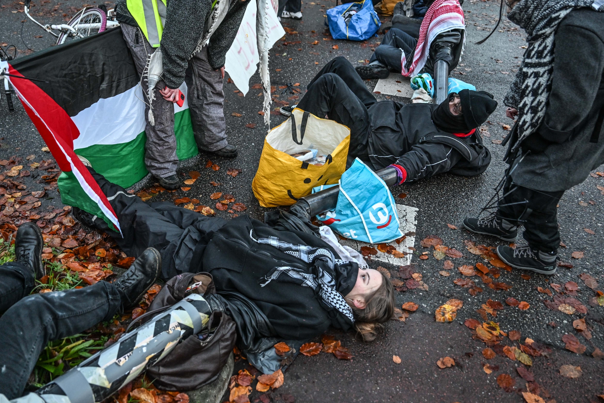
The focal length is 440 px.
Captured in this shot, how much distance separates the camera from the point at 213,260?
284cm

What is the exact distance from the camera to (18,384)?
2.04 m

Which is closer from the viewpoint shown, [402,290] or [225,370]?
[225,370]

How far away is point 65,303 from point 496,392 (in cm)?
262

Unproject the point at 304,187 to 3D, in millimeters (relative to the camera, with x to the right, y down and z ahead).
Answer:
(20, -118, 3709)

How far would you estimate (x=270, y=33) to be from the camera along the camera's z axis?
19.7 ft

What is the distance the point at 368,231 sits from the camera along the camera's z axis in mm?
3668

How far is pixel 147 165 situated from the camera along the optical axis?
3865 millimetres

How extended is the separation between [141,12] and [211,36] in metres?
0.64

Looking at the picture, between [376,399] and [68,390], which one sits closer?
[68,390]

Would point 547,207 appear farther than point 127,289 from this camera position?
Yes

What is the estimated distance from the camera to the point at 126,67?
3.44 metres

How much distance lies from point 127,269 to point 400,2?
24.6ft

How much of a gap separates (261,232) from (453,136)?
2.35 meters

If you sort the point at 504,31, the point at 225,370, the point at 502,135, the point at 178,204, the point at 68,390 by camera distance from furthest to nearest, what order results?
the point at 504,31, the point at 502,135, the point at 178,204, the point at 225,370, the point at 68,390

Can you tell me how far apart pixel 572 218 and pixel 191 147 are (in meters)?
3.69

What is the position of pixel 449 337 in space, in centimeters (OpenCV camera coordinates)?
(101, 93, 308)

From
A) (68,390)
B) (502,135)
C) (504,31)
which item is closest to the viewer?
(68,390)

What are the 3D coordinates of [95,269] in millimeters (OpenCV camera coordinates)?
(-1504, 493, 3090)

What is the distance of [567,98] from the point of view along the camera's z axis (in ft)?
8.83

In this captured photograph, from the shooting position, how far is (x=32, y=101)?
2495mm

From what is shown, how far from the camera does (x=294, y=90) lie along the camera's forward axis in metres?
5.91

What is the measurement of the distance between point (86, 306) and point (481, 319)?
2651 millimetres
